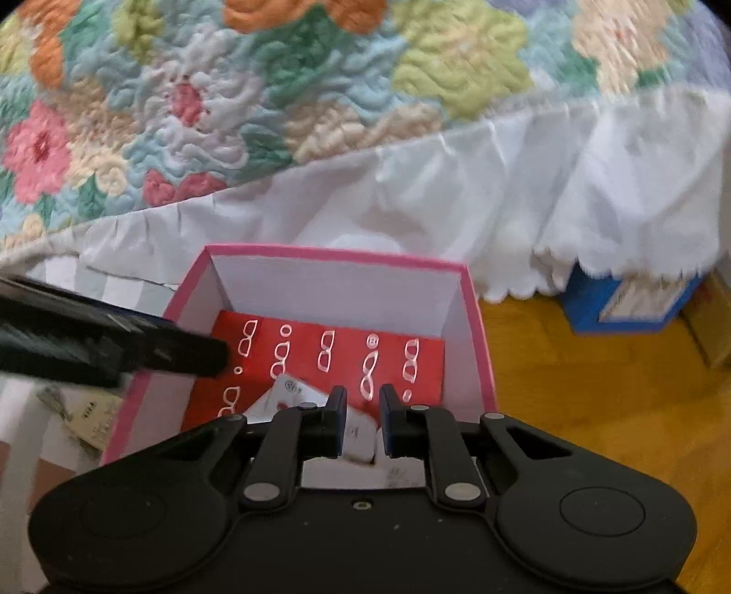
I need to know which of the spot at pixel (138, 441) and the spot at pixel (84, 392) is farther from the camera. spot at pixel (84, 392)
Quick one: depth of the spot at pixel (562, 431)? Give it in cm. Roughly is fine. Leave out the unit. 26
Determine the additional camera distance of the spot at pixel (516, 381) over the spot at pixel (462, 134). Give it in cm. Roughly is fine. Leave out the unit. 5
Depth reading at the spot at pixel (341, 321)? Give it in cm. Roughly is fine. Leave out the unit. 29
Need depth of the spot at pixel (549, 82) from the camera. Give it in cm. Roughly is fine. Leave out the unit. 22
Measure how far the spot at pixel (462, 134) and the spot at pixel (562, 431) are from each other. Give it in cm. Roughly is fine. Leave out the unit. 28
